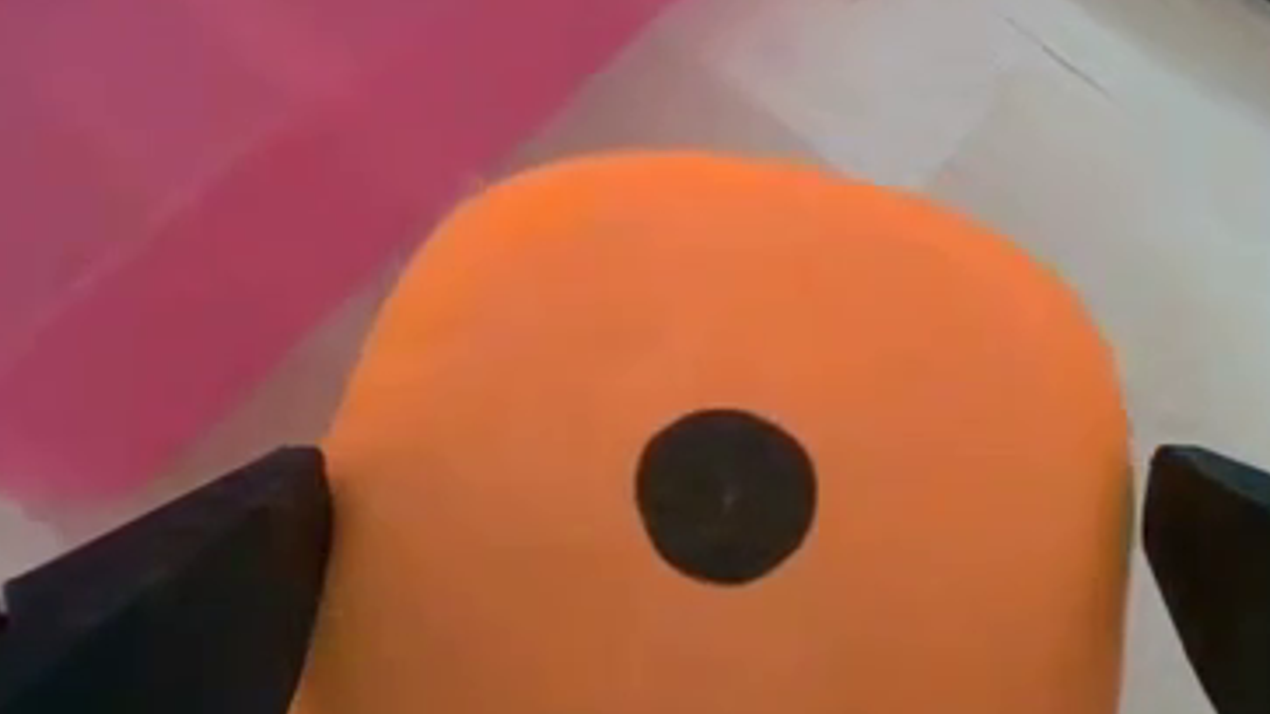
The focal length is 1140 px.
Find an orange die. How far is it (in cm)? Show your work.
Position in the image: (722, 523)
Opposite edges: (340, 521), (1120, 592)
Size in pixels = sqrt((1120 - 340)^2 + (592 - 521)^2) = 783 px
Real size ≈ 7.5 cm
Distance from the camera = focal length * real size / size in pixels = 1140 * 7.5 / 783 = 10.9 cm
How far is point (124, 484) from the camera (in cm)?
18.5
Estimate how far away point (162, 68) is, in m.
0.217
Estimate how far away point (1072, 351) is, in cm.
11.7
